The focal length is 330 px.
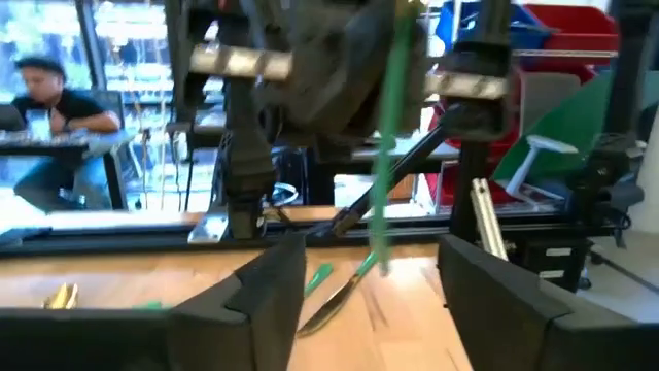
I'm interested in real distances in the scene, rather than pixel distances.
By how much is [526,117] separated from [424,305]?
2.017 meters

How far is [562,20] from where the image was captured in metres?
2.142

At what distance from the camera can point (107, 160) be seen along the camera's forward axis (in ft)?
6.722

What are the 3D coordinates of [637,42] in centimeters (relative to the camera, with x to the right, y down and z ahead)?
(46.5, -22.2, 50.4)

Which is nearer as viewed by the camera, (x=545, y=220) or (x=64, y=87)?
(x=545, y=220)

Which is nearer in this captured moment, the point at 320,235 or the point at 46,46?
the point at 320,235

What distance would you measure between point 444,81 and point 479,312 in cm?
14.7

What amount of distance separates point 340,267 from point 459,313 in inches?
16.08

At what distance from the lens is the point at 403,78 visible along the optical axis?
13.9cm

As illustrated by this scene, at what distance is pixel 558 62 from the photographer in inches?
85.44

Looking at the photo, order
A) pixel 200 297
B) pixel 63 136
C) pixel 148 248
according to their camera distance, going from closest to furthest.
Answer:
pixel 200 297
pixel 148 248
pixel 63 136

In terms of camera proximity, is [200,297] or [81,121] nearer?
[200,297]

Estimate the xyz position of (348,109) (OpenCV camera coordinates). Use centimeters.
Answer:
(0.8, -3.8, 16.1)

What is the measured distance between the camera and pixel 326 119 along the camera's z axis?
165 millimetres

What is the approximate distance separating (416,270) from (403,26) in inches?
16.39

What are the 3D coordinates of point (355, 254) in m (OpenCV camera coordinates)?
(0.036, 0.103, 0.524)

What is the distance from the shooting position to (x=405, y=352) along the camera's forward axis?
33.4 cm

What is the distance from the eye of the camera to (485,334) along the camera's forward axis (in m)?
0.076

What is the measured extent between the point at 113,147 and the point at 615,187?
7.340ft

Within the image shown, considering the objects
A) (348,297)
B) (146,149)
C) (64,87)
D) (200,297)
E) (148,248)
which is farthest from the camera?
(146,149)

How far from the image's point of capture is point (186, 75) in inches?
6.77

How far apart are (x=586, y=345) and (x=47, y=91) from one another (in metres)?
2.796

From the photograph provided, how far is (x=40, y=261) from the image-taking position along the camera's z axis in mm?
489
